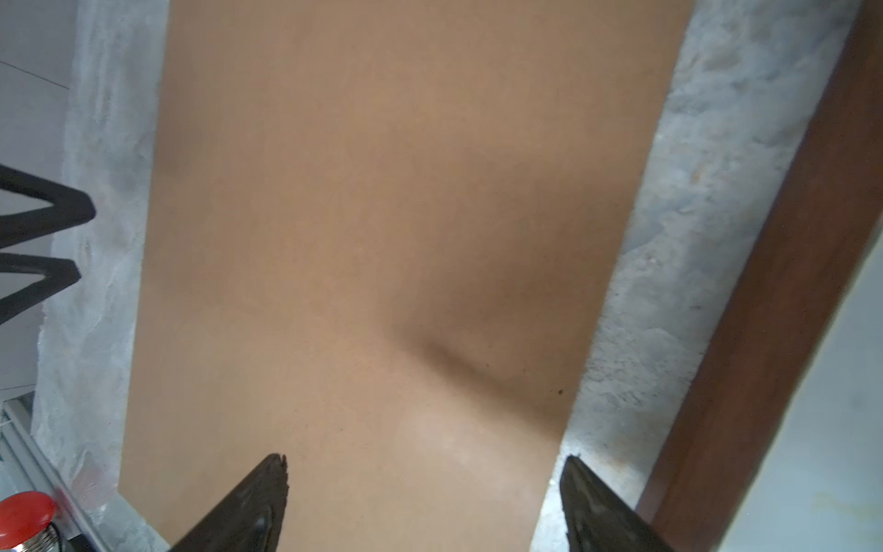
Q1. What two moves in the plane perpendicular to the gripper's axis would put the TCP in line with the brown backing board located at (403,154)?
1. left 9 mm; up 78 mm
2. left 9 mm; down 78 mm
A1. 1

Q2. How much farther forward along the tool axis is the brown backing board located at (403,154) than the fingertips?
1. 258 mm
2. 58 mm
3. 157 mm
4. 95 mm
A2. 4

